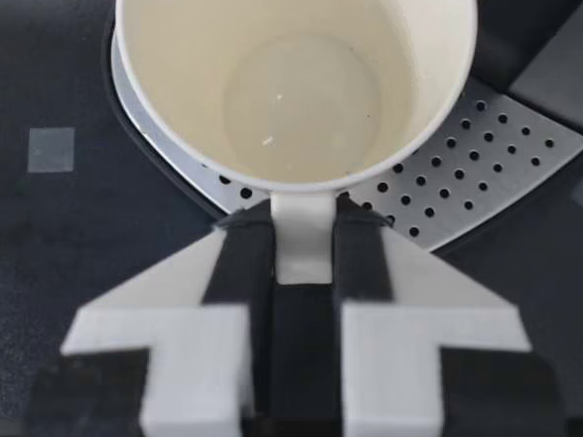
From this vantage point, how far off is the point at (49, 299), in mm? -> about 251 millimeters
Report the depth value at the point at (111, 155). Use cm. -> about 26.0 centimeters
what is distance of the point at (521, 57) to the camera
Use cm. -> about 20.3 centimeters
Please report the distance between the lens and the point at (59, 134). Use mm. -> about 261 millimeters
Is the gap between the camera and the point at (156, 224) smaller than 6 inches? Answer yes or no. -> no
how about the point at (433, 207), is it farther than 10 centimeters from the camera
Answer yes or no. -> yes
